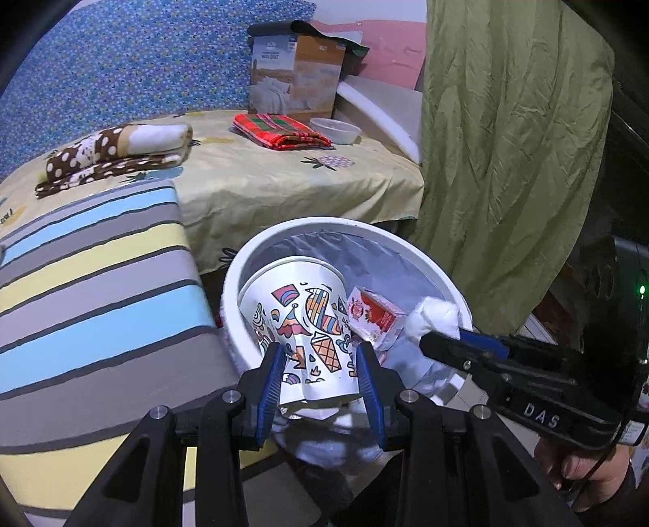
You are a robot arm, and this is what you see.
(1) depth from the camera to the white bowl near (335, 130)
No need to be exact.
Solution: Its depth is about 90 cm.
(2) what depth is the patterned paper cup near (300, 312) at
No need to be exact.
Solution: Its depth is about 12 cm.
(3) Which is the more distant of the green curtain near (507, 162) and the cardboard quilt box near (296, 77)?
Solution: It's the cardboard quilt box.
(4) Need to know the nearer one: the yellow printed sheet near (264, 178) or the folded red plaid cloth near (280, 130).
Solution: I'd say the yellow printed sheet.
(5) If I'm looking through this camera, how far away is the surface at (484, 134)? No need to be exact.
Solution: Approximately 63 cm.
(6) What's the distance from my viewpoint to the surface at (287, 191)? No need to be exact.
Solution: Close to 55 cm.
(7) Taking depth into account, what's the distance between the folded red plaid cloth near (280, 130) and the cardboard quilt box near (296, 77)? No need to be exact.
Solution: 39 cm or so.
